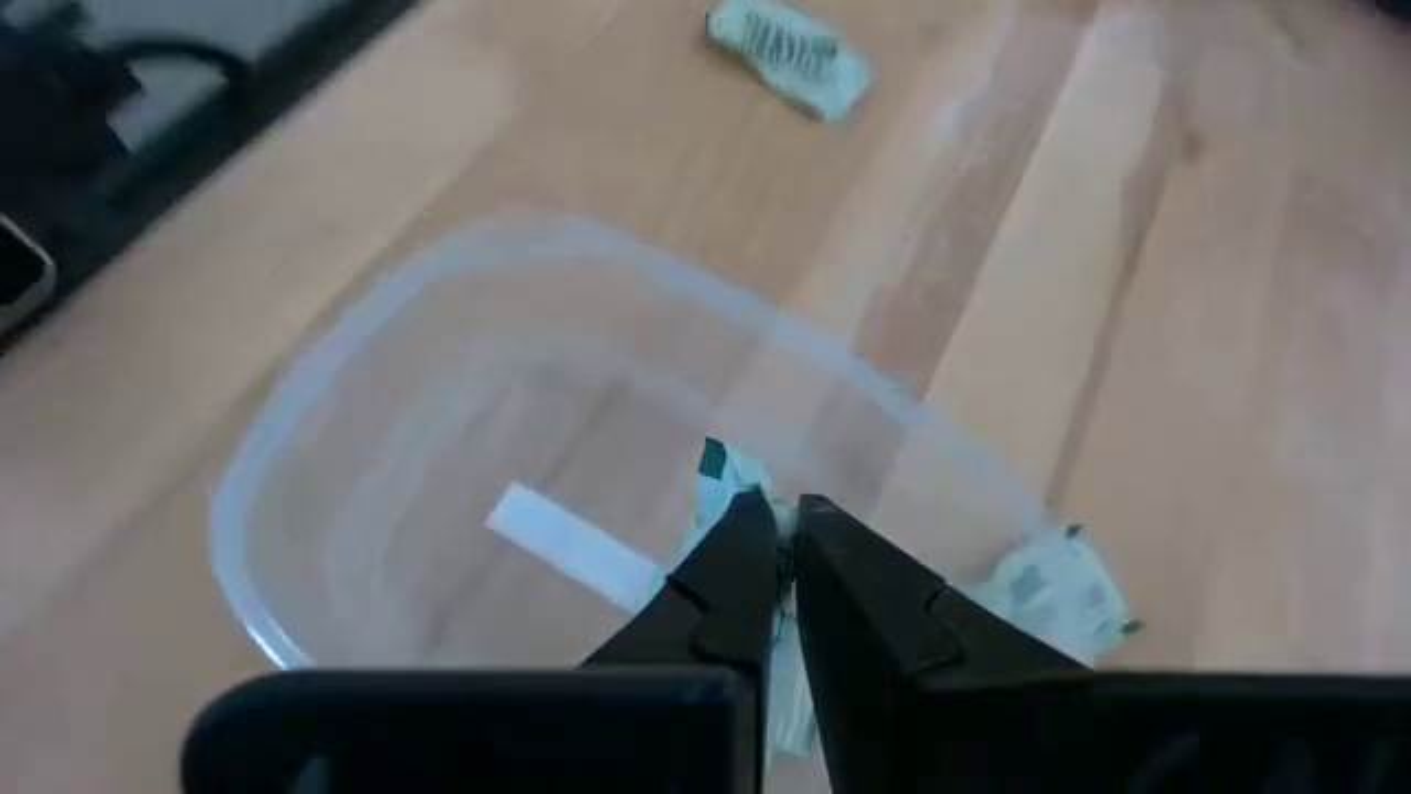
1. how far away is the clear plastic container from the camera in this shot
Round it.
about 7 inches
